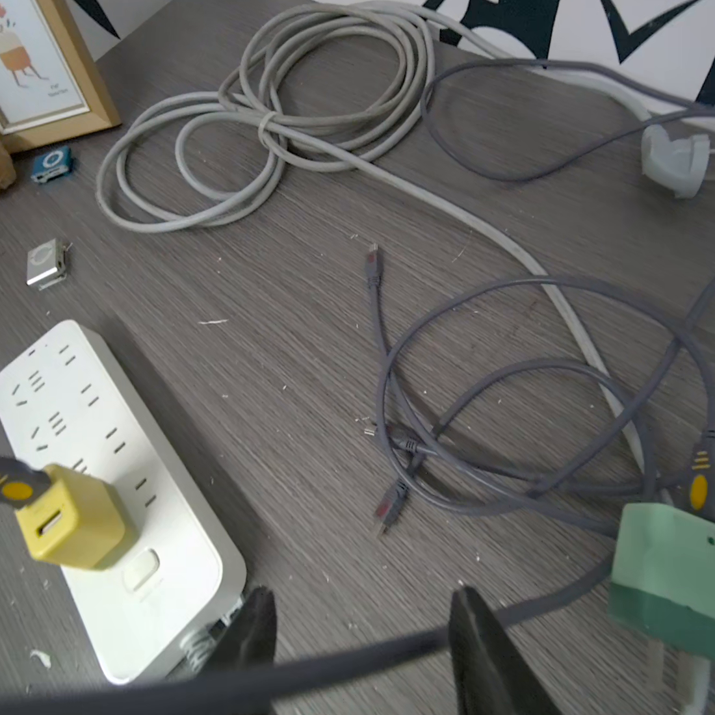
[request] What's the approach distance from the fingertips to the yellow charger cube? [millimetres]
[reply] ~84 mm
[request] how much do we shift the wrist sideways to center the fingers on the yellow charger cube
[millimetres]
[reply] left 138 mm
